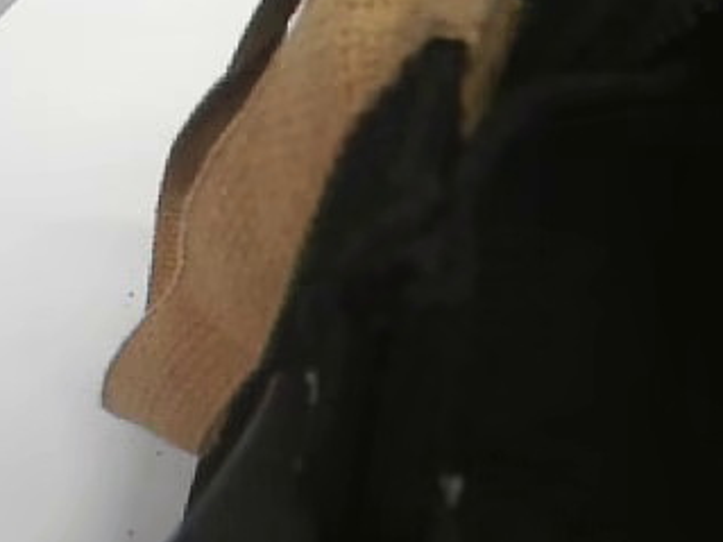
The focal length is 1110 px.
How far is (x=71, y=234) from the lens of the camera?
1.269 ft

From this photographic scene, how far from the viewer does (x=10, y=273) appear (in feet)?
1.218

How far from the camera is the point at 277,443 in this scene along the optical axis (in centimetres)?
9.6

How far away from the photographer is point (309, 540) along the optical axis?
0.087m

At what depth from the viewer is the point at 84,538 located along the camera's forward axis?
290 mm

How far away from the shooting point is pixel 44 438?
31.5 centimetres

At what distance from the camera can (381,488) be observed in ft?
0.303

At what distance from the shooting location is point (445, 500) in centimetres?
9.1

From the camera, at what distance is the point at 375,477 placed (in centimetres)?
9.2
